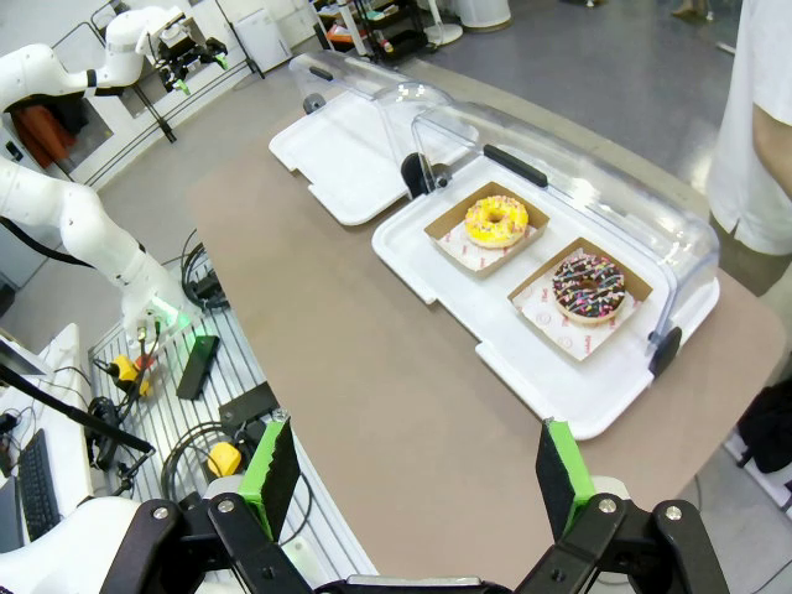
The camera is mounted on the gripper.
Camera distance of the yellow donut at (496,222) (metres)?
Roughly 0.646 metres from the viewpoint.
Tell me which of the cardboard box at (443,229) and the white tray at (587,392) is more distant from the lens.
That would be the cardboard box.
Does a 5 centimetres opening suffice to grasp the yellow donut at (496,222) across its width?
no
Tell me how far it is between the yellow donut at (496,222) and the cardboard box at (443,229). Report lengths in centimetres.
Looks like 8.3 centimetres.
